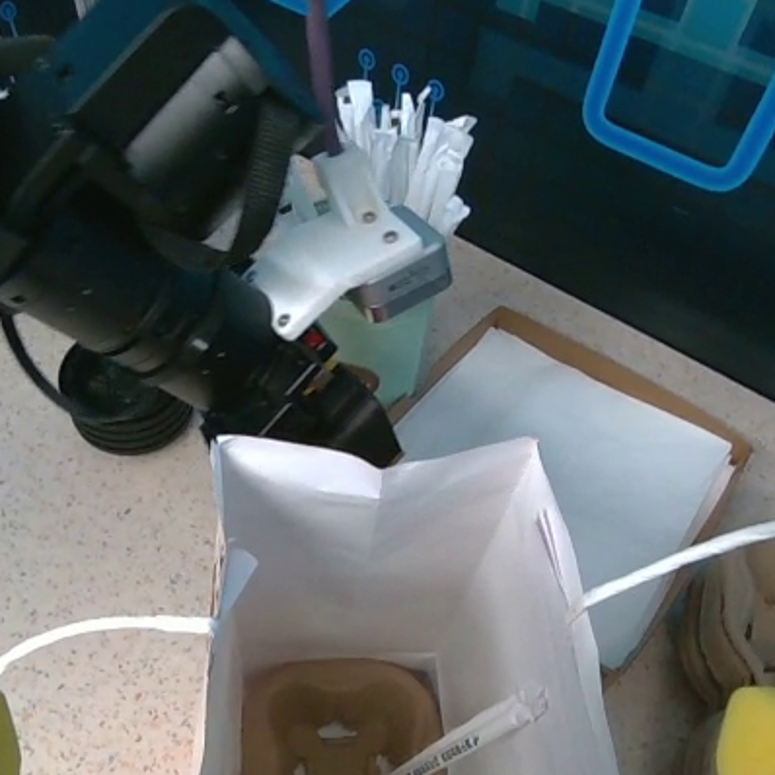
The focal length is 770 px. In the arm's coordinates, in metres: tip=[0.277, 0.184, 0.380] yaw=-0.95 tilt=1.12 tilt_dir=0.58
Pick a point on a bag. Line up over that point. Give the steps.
Bag: at (382, 534)
Spot straight below the gripper: below the image
Error right in the image ≈ 0.018 m
Error up in the image ≈ 0.115 m
Image right, in the arm's axes = (cos(yaw), sin(yaw)) = (cos(-0.95), sin(-0.95)) = (0.582, -0.813)
Image up, in the arm's axes = (-sin(yaw), cos(yaw)) = (0.813, 0.582)
Move = error right × image right + error up × image up = 0.018 × (0.582, -0.813) + 0.115 × (0.813, 0.582) = (0.104, 0.052) m
New position = tip + move = (0.277, 0.184) + (0.104, 0.052) = (0.381, 0.236) m
Distance to move = √(0.104² + 0.052²) = 0.116 m
Already lined up (within 0.02 m)? 0.116 ≥ 0.02, so no
